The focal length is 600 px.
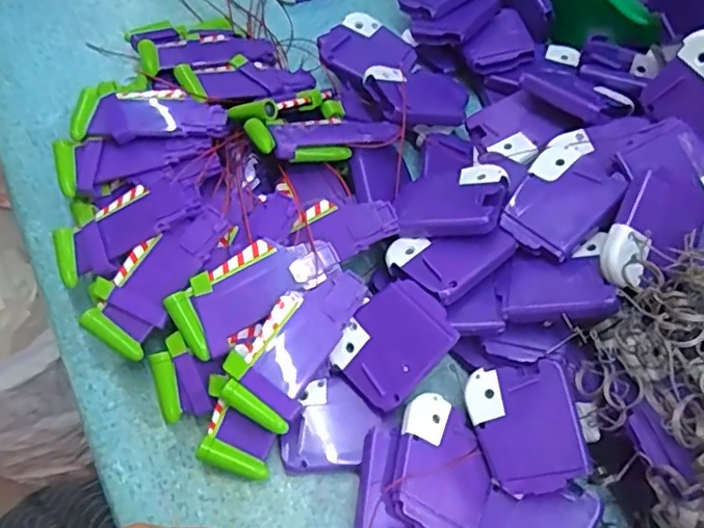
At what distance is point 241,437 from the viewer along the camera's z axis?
309 mm

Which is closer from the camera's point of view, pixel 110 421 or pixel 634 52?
pixel 110 421

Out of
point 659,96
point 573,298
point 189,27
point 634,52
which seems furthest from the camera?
point 189,27

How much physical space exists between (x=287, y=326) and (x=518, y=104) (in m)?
0.21

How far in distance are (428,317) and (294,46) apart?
0.834 feet

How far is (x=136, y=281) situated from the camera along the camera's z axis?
0.32 m

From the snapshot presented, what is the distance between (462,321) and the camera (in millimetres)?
317

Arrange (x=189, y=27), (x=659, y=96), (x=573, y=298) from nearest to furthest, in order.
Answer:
(x=573, y=298) → (x=659, y=96) → (x=189, y=27)

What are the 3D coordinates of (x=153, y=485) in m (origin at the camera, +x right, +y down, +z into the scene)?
(-0.103, 0.116, 0.313)

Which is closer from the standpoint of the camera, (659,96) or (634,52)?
(659,96)

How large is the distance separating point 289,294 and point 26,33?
0.33 metres

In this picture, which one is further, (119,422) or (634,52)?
(634,52)

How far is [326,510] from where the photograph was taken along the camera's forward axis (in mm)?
308

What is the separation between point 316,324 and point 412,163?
0.502 ft

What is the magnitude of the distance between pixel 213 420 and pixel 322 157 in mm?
159

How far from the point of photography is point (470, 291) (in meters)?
0.32

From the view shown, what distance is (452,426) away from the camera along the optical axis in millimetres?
307

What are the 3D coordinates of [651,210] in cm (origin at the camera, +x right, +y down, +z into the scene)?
(14.7, -2.6, 29.0)

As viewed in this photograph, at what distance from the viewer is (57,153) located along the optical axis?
1.166 feet

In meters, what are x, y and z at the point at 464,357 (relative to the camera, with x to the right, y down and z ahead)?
(0.062, 0.051, 0.328)

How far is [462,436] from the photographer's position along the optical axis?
12.07 inches

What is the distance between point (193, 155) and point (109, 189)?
0.06 metres

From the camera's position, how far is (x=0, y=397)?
0.67 metres
